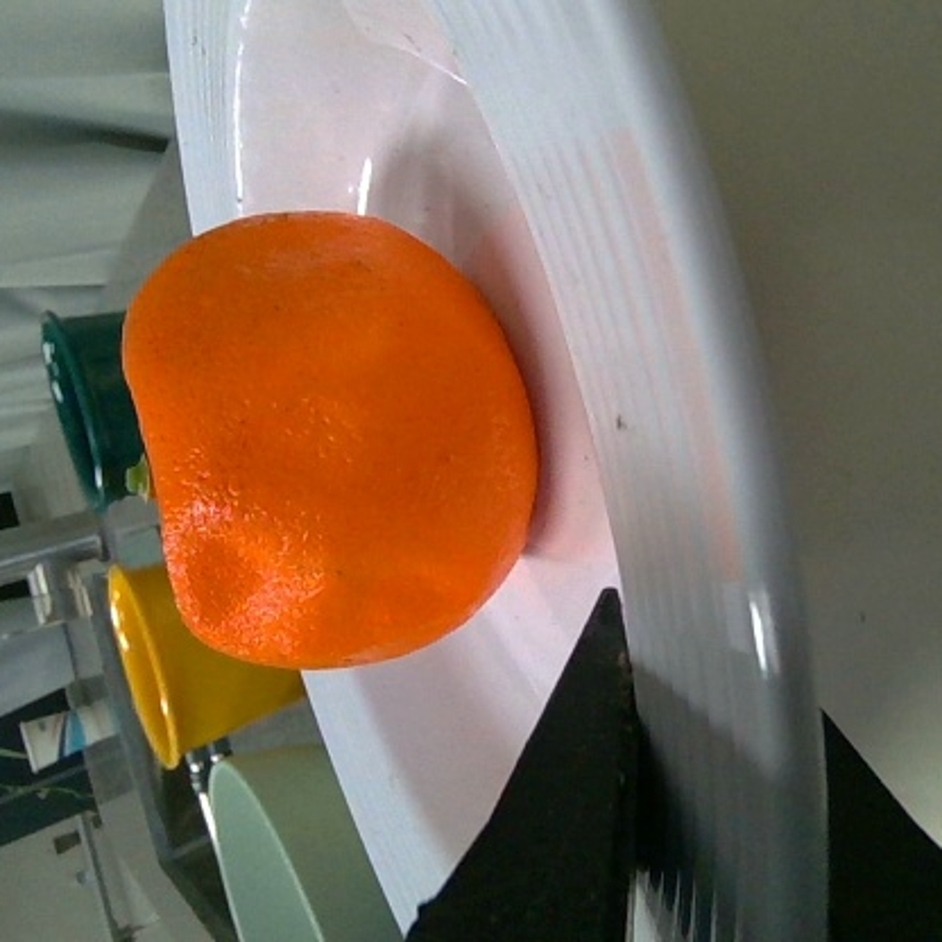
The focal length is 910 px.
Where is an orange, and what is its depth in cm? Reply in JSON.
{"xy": [324, 381], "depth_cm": 12.7}
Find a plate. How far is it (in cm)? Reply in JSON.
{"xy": [415, 41], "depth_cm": 14.7}
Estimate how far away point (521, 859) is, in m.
0.062
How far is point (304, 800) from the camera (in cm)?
25.9
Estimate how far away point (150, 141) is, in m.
0.410
